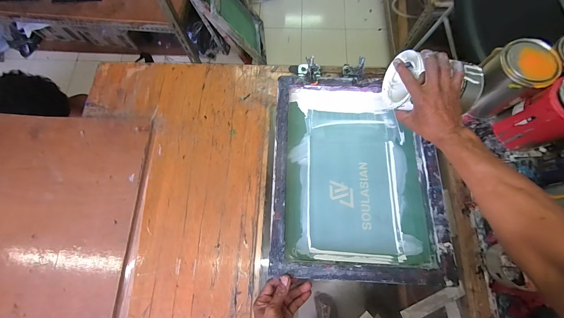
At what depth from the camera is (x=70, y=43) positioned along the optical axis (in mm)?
1667

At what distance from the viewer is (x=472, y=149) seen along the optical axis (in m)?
0.397

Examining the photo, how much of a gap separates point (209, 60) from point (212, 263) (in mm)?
1399

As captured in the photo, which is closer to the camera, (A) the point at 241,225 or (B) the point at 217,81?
(A) the point at 241,225

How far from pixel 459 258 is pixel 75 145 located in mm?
929

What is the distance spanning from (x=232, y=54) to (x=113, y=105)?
1.091 metres

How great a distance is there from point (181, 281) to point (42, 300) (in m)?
0.275

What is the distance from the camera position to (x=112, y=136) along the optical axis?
619 mm

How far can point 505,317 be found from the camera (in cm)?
48.9

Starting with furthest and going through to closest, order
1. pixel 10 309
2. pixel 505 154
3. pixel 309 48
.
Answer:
pixel 309 48 > pixel 505 154 > pixel 10 309

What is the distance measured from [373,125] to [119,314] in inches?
26.75

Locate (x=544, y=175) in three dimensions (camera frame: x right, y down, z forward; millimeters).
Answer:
(580, 36, 552)

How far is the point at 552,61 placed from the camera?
1.590 ft

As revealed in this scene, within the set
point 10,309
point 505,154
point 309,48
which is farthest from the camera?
point 309,48

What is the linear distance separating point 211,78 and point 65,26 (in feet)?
4.991

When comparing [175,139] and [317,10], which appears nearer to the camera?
[175,139]

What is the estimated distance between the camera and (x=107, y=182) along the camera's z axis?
58.8 cm

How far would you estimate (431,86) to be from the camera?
0.429m

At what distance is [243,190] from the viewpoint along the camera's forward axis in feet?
1.912

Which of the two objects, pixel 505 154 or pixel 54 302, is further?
pixel 505 154

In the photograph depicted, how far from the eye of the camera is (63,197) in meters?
0.570

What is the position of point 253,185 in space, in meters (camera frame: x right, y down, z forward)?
(-0.066, 0.062, 0.586)

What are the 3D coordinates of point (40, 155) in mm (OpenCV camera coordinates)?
(-594, -9, 616)
